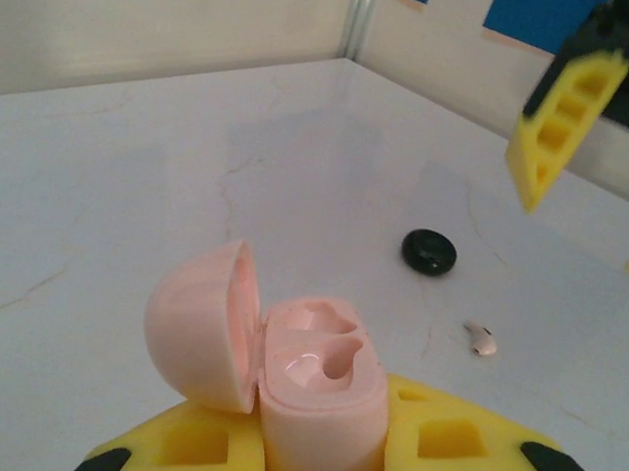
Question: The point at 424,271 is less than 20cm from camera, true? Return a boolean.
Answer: False

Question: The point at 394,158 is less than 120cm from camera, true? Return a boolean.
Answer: True

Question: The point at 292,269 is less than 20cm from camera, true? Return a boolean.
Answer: False

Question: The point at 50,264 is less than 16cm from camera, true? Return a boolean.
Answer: False

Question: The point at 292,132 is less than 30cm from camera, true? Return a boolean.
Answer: False

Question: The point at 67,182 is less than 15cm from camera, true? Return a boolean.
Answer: False

